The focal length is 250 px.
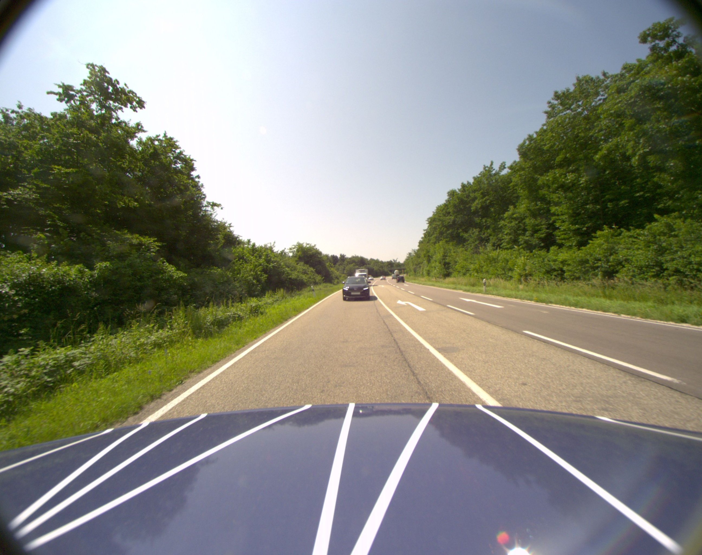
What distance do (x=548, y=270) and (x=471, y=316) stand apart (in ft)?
42.2

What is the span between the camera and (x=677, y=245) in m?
10.3

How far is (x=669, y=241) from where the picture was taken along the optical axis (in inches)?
437

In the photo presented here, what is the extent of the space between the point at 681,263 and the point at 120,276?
2120cm

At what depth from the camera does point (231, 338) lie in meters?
7.38

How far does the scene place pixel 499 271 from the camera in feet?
84.3

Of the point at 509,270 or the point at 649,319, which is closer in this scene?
the point at 649,319

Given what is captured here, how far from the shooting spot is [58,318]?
262 inches

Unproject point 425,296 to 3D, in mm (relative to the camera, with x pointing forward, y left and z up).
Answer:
(18693, -5566, -1258)

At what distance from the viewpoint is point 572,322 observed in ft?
26.3

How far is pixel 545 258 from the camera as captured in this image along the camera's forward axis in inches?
740

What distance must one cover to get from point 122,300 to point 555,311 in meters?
16.2

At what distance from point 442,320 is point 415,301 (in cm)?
684

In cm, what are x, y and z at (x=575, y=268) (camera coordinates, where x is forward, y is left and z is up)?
(1555, -1410, 73)

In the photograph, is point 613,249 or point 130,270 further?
point 613,249

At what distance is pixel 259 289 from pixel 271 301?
2291 millimetres

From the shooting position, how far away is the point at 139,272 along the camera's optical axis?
8.99 metres

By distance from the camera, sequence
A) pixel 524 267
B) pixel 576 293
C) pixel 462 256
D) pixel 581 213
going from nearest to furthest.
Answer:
pixel 576 293 < pixel 524 267 < pixel 581 213 < pixel 462 256

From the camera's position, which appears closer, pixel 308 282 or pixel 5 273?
pixel 5 273

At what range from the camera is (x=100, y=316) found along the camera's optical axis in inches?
303

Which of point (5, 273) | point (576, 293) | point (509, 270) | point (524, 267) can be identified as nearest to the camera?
point (5, 273)

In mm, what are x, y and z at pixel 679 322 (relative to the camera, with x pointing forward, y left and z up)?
(6798, -9009, -1159)

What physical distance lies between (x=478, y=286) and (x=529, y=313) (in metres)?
14.8
